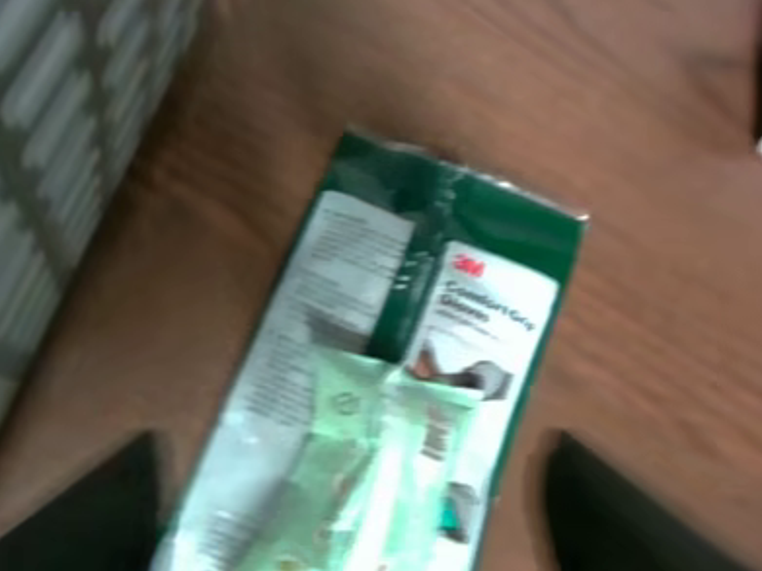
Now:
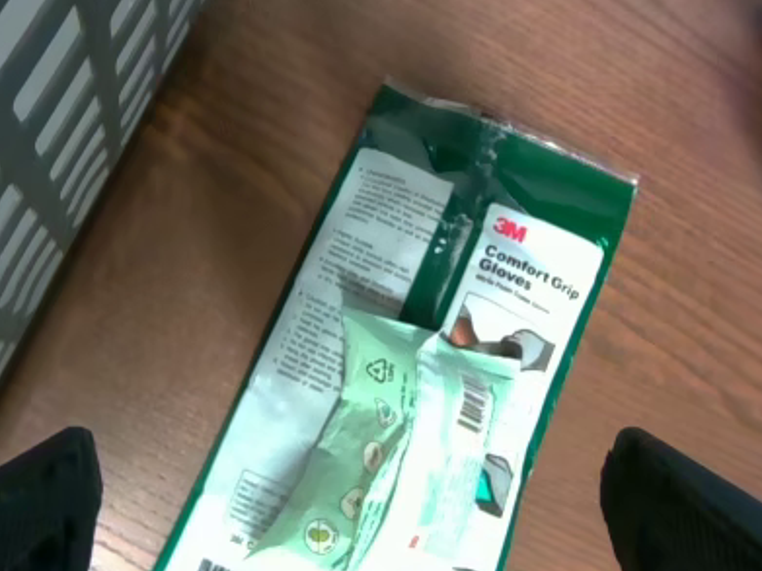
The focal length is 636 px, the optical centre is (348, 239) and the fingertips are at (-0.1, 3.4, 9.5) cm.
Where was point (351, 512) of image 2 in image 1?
[320, 543]
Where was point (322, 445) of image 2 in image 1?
[292, 478]
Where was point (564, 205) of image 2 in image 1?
[518, 241]
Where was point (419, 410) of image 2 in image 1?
[384, 440]
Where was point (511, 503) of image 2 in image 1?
[476, 530]
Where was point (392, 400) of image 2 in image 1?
[358, 432]
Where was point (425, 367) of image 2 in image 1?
[389, 399]
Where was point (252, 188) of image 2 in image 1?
[225, 231]
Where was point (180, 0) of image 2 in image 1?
[165, 54]
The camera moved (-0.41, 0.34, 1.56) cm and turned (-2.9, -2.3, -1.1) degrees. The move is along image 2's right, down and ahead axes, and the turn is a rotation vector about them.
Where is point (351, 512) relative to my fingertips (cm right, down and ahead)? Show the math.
Same point in image 1: (320, 543)
Lens distortion: small
Corrected for the turn = (320, 543) rotated by (2.9, 2.3, 1.1) degrees = (341, 504)
Parallax in x = 341 - 351 = -10 px
Pixels from centre = 341 - 348 = -7 px
Depth = (focal length * move right - pixels from centre * move ahead) / parallax = (636 * (-0.41) - (-7) * 1.56) / (-10) = (-260.76 - (-10.92)) / (-10) = -249.84 / (-10) = 25.0 cm
Right of the camera = (x - centre x) * depth / focal length = (351 - 348) * 25.0 / 636 = 0.1 cm
Down from the camera = (y - centre y) * depth / focal length = (512 - 239) * 25.0 / 636 = 10.7 cm
Offset = (right, down, depth) - fingertips = (0.1, 10.7, 25.0) - (-0.1, 3.4, 9.5) = (0.2, 7.3, 15.5) cm
Would the fingertips close on that exact spot? no
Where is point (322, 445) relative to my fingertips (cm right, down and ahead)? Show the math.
Same point in image 1: (292, 478)
Lens distortion: small
Corrected for the turn = (292, 478) rotated by (2.9, 2.3, 1.1) degrees = (314, 440)
Parallax in x = 314 - 322 = -8 px, too small to triangulate
Estimated depth ≈ 27.0 cm
Right of the camera = (x - centre x) * depth / focal length = (322 - 348) * 27.0 / 636 = -1.1 cm
Down from the camera = (y - centre y) * depth / focal length = (445 - 239) * 27.0 / 636 = 8.7 cm
Offset = (right, down, depth) - fingertips = (-1.1, 8.7, 27.0) - (-0.1, 3.4, 9.5) = (-1.0, 5.3, 17.5) cm
Would the fingertips close on that exact spot? no
